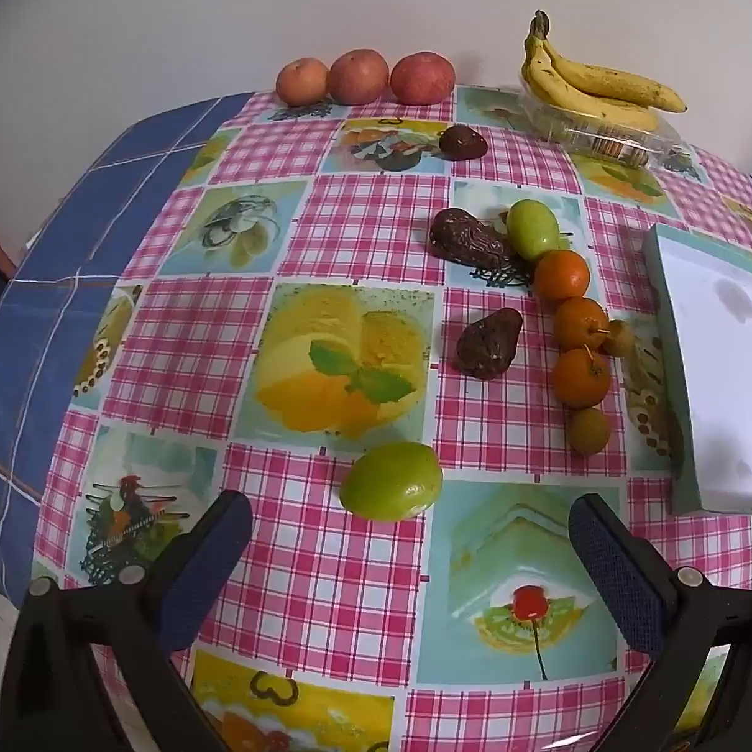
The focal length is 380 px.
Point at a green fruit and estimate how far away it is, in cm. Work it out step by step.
Location: (395, 481)
Edges: (343, 481), (442, 481)
Apparent size = 442 - 343 = 99 px
Actual size ≈ 4.7 cm
Distance = focal length × actual size / apparent size = 380 × 4.7 / 99 = 18.0 cm
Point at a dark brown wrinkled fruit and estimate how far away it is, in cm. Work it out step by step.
Location: (488, 343)
Edges: (460, 335), (516, 348)
Apparent size = √((516 - 460)² + (348 - 335)²) = 57 px
Actual size ≈ 3.2 cm
Distance = focal length × actual size / apparent size = 380 × 3.2 / 57 = 21.3 cm
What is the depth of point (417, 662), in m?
0.153
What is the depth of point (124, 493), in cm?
19.1
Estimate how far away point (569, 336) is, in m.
0.215
